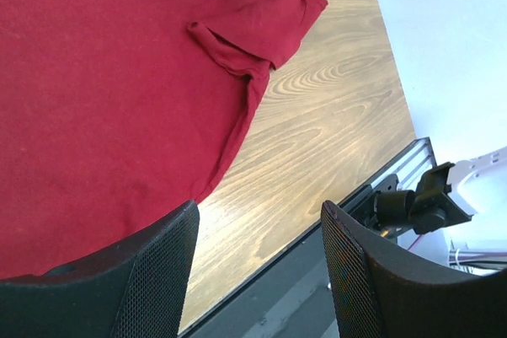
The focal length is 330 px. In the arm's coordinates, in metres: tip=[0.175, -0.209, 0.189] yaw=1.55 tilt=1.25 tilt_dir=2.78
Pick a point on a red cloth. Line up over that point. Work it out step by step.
Red cloth: at (124, 124)
Going straight down, the gripper lands at: (119, 225)
Error right in the picture ≈ -0.005 m
Error up in the picture ≈ 0.086 m
Picture right, in the arm's axes = (cos(yaw), sin(yaw)) = (cos(1.55), sin(1.55)) = (0.021, 1.000)
Picture up, in the arm's axes = (-sin(yaw), cos(yaw)) = (-1.000, 0.021)
Move = error right * picture right + error up * picture up = -0.005 * (0.021, 1.000) + 0.086 * (-1.000, 0.021) = (-0.086, -0.003) m
Goal = tip + move = (0.175, -0.209) + (-0.086, -0.003) = (0.089, -0.212) m
Distance to move = sqrt((-0.086)^2 + (-0.003)^2) = 0.086 m
Lined up before the move (within 0.02 m)? 0.086 >= 0.02, so no
